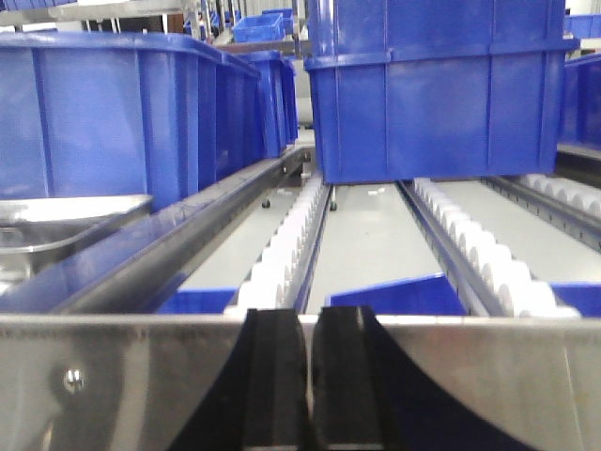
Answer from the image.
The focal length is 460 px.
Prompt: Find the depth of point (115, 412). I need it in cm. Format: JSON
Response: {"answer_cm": 15.1}

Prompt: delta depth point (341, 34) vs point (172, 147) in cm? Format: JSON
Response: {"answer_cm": 14.6}

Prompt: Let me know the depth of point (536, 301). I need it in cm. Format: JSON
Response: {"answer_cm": 25.6}

